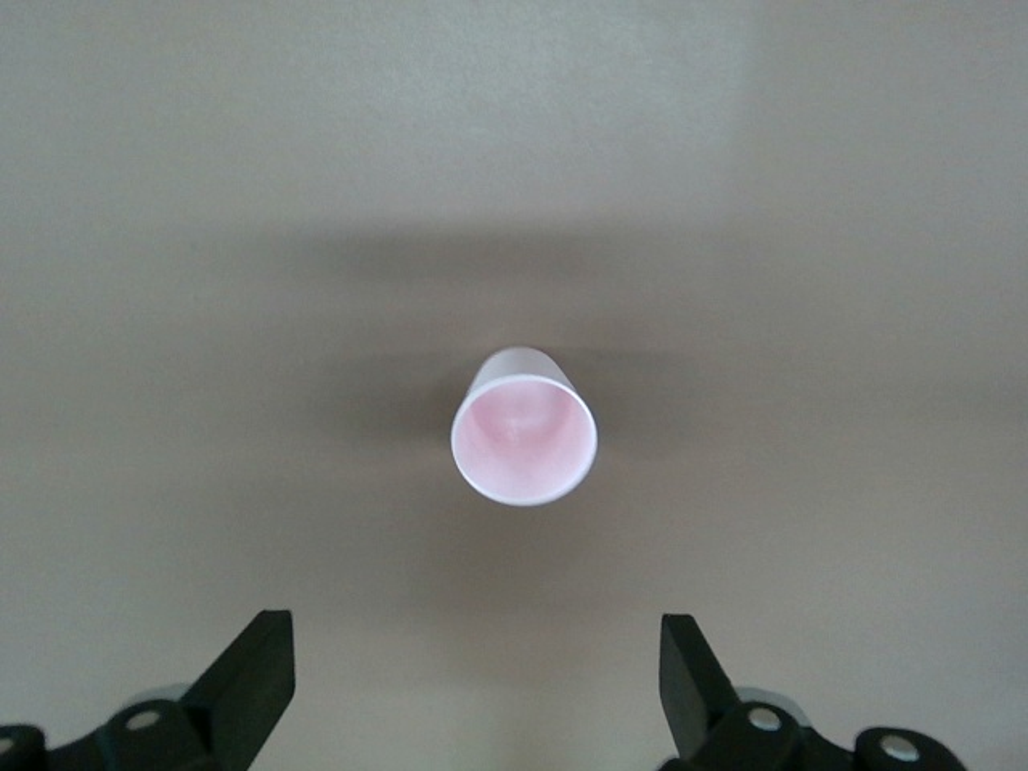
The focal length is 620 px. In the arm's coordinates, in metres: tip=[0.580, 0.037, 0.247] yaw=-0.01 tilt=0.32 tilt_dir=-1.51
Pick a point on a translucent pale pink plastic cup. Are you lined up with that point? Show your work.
Translucent pale pink plastic cup: pixel (522, 437)
Where the gripper would land: (490, 376)
Offset right in the picture ≈ 0.018 m
Offset up in the picture ≈ -0.063 m
Picture right, in the arm's axes = (cos(yaw), sin(yaw)) = (cos(-0.01), sin(-0.01)) = (1.000, -0.010)
Picture up, in the arm's axes = (-sin(yaw), cos(yaw)) = (0.010, 1.000)
Move = offset right × picture right + offset up × picture up = 0.018 × (1.000, -0.010) + (-0.063) × (0.010, 1.000) = (0.017, -0.063) m
Target = tip + move = (0.580, 0.037) + (0.017, -0.063) = (0.597, -0.026) m
Distance to move = √(0.017² + (-0.063)²) = 0.065 m
Lined up (within 0.02 m)? 0.065 ≥ 0.02, so no
